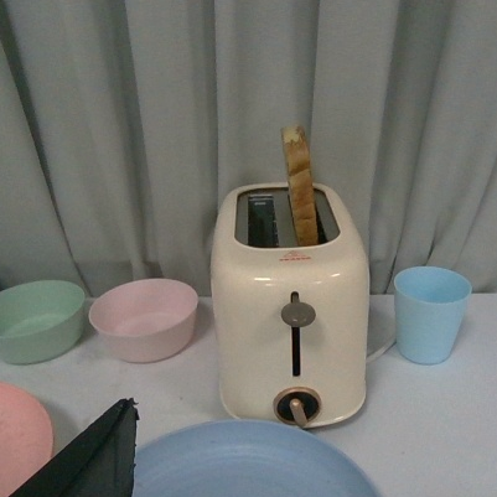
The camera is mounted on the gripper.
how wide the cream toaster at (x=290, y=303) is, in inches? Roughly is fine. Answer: Roughly 5 inches.
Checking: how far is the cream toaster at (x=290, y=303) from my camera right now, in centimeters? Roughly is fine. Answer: Around 36 centimeters.
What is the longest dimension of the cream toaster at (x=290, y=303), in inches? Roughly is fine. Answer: Looks like 8 inches.
